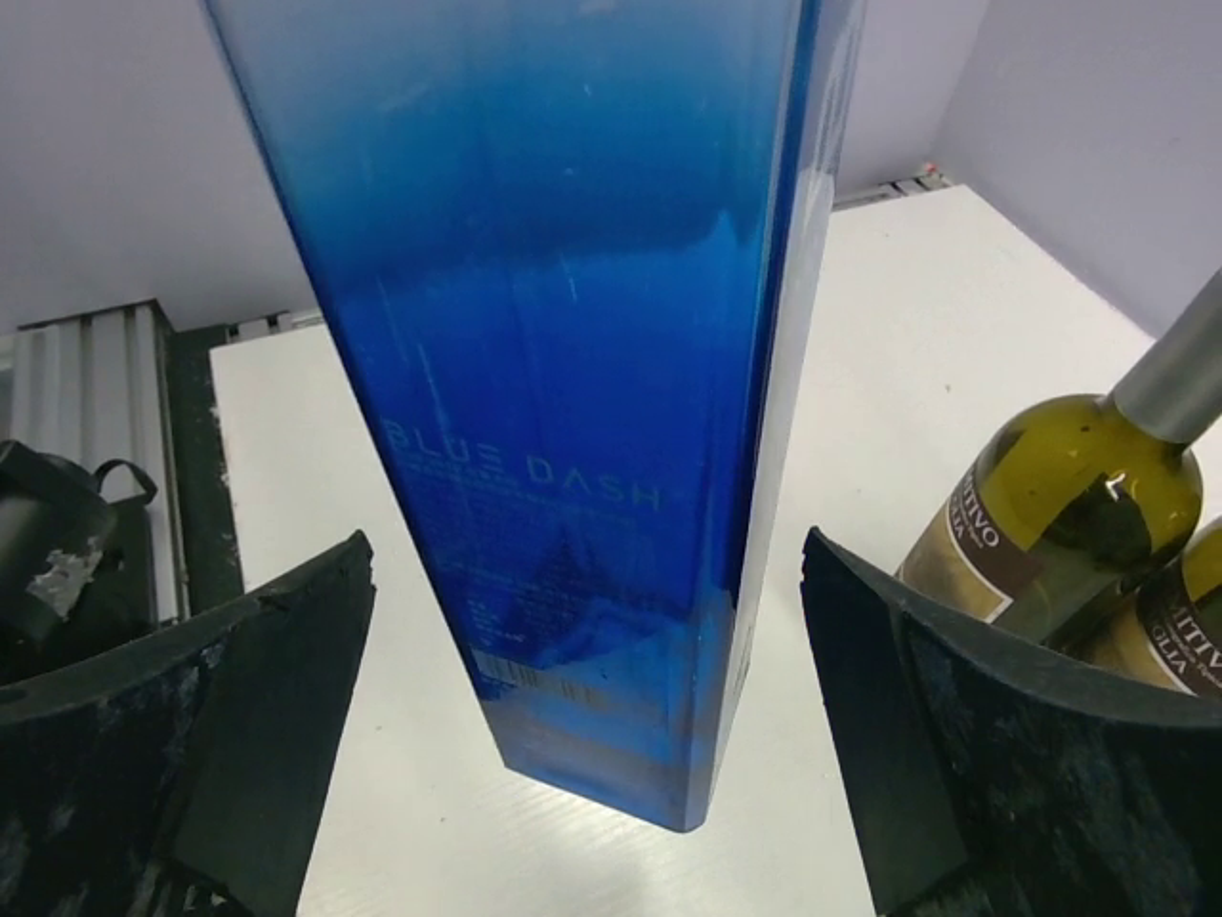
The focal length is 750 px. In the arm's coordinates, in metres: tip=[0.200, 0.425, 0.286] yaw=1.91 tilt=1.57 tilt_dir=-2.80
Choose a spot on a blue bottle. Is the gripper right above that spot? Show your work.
Blue bottle: pixel (545, 199)
Where the gripper would land: (569, 866)
Offset right in the picture ≈ -0.007 m
Offset up in the picture ≈ -0.006 m, after correcting for the viewing angle (in raw pixels, the point is above the landing spot)
Picture right, in the arm's axes = (cos(yaw), sin(yaw)) = (cos(1.91), sin(1.91)) = (-0.333, 0.943)
Picture up, in the arm's axes = (-sin(yaw), cos(yaw)) = (-0.943, -0.333)
Move = offset right × picture right + offset up × picture up = -0.007 × (-0.333, 0.943) + (-0.006) × (-0.943, -0.333) = (0.008, -0.005) m
Target = tip + move = (0.200, 0.425) + (0.008, -0.005) = (0.208, 0.420) m
Length of the move = √(0.008² + (-0.005)²) = 0.009 m
Lined up (within 0.02 m)? 0.009 < 0.02, so yes
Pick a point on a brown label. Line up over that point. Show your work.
Brown label: pixel (1190, 658)
Where the gripper would land: (569, 866)
Offset right in the picture ≈ 0.219 m
Offset up in the picture ≈ 0.035 m
Picture right, in the arm's axes = (cos(yaw), sin(yaw)) = (cos(1.91), sin(1.91)) = (-0.333, 0.943)
Picture up, in the arm's axes = (-sin(yaw), cos(yaw)) = (-0.943, -0.333)
Move = offset right × picture right + offset up × picture up = 0.219 × (-0.333, 0.943) + 0.035 × (-0.943, -0.333) = (-0.106, 0.195) m
Target = tip + move = (0.200, 0.425) + (-0.106, 0.195) = (0.094, 0.620) m
Length of the move = √((-0.106)² + 0.195²) = 0.222 m
Already lined up (within 0.02 m)? 0.222 ≥ 0.02, so no
